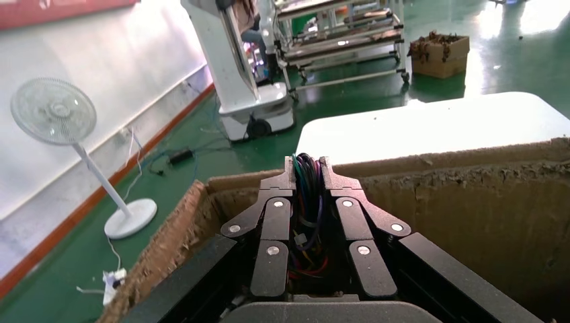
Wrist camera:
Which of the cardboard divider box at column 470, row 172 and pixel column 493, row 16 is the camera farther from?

Pixel column 493, row 16

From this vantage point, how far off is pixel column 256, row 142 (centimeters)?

252.7 centimeters

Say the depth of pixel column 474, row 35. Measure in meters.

3.268 meters

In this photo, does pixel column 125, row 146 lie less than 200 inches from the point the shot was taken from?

Yep

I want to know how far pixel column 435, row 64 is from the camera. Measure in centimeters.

260.1 centimeters

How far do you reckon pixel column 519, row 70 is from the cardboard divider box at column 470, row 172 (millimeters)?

2959 millimeters

